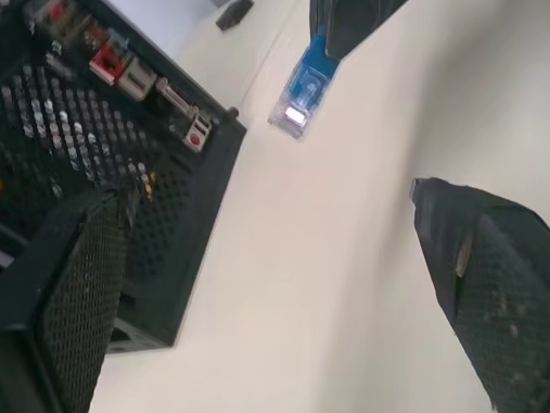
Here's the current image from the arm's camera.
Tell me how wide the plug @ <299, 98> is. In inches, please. Roughly 0.4in.
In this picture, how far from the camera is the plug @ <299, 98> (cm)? Roughly 13.0cm.
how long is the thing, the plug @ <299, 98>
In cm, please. Roughly 2.6cm.
